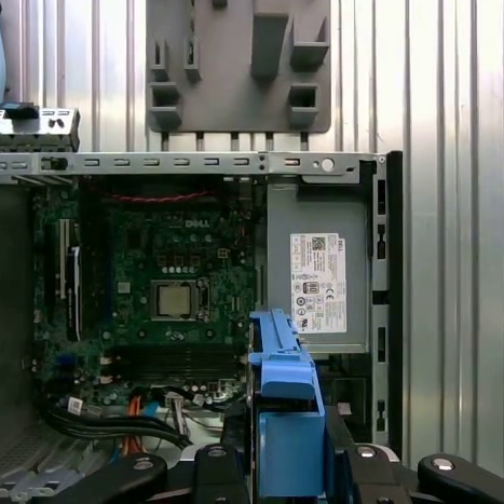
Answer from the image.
Width-wise, the motherboard comes in at 24.3cm.
